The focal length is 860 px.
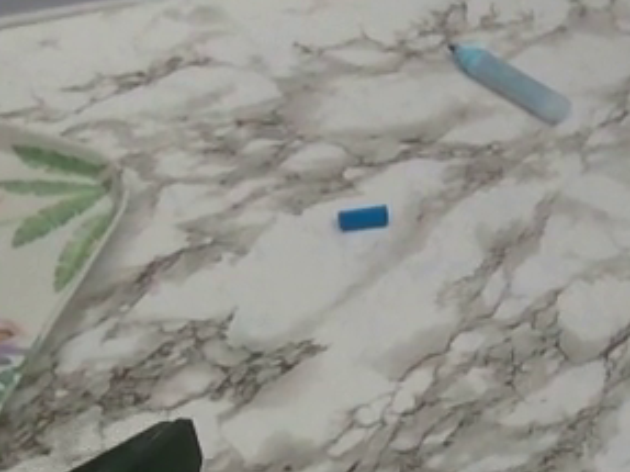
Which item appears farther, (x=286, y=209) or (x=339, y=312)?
(x=286, y=209)

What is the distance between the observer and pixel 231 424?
1.506 feet

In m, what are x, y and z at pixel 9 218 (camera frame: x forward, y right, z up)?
(0.539, -0.174, 0.008)

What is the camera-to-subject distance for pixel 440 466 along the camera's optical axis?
444mm

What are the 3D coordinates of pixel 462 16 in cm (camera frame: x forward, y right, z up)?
(69.3, 11.7, 17.3)

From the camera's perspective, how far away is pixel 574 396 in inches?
18.61

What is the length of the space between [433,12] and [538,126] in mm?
141

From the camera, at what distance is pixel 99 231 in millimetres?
535

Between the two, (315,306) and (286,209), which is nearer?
(315,306)

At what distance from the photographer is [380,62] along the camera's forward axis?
65.3 centimetres

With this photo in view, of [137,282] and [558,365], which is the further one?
[137,282]

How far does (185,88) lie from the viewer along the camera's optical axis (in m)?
0.625

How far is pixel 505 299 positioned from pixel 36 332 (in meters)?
0.265

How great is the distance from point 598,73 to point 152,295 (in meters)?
0.379

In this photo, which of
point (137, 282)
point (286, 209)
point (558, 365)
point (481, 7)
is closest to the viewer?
point (558, 365)

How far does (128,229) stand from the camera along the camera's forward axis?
1.783 feet

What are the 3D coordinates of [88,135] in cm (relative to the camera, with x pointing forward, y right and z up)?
(59.3, -14.2, 6.3)

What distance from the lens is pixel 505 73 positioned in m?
0.637

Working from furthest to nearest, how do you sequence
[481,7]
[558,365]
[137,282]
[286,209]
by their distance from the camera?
[481,7] > [286,209] > [137,282] > [558,365]

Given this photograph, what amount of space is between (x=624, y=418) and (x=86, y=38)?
450 mm

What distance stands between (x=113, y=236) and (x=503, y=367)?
24.4cm

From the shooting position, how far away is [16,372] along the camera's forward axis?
0.472 meters

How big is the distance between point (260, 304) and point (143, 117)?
0.170 m
